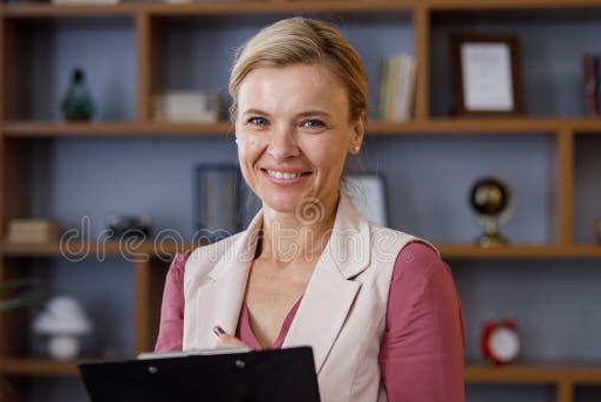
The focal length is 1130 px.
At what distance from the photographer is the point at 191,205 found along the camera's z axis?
3876 millimetres

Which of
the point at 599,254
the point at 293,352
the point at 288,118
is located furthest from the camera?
the point at 599,254

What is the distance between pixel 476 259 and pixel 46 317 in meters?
1.45

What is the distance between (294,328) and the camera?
149 cm

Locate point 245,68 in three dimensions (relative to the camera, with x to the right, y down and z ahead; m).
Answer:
(-0.07, -0.18, 1.51)

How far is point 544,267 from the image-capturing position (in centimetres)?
382

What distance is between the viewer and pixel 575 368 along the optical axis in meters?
3.55

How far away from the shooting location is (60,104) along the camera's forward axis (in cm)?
387

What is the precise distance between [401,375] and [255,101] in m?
0.41

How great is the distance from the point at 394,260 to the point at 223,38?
252 centimetres

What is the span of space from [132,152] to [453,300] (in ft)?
8.45

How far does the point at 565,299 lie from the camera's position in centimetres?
380

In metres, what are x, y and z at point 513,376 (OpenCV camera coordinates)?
(0.65, 0.54, 3.48)

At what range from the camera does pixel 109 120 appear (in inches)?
153

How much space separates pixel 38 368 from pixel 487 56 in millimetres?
1760

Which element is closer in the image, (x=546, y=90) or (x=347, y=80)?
(x=347, y=80)

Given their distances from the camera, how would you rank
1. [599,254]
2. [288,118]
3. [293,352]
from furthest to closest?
[599,254], [288,118], [293,352]

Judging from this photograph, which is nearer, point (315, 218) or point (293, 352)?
point (293, 352)

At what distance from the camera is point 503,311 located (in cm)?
381

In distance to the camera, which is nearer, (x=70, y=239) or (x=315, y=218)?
(x=315, y=218)

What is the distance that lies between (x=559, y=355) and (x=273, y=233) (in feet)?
7.84

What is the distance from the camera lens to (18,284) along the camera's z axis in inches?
135

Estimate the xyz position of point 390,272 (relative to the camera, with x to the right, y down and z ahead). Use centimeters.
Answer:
(12, 9, 147)
